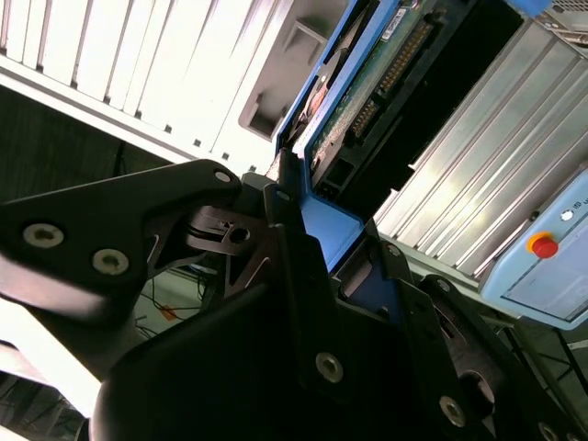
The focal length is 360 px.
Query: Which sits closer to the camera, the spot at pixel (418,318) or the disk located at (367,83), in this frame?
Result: spot at pixel (418,318)
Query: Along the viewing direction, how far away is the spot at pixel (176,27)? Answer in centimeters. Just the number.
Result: 40.3
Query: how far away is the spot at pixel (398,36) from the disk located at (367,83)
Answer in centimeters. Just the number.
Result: 1.7
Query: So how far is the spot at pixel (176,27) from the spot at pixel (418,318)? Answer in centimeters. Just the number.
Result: 42.4
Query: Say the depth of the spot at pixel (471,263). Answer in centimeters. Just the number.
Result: 57.5
